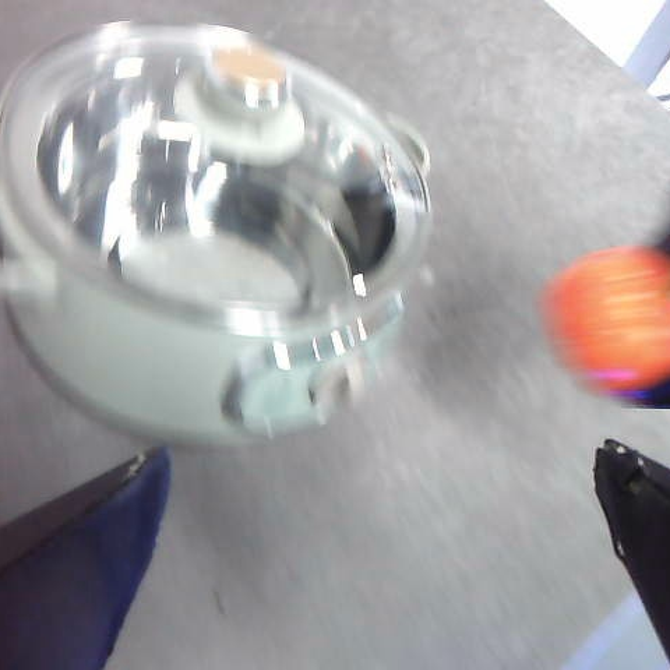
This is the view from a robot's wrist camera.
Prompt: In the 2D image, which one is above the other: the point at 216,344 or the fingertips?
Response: the point at 216,344

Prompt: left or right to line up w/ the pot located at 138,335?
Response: left

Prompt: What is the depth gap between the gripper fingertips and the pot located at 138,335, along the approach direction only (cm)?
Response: 17.9 cm

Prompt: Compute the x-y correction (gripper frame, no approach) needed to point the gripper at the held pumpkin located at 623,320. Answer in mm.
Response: 106 mm right and 21 mm down

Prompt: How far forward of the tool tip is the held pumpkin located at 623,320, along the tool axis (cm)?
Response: 15.3 cm

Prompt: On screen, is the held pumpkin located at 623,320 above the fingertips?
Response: yes

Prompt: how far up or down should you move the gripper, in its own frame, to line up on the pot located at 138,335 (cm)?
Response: 3.8 cm down

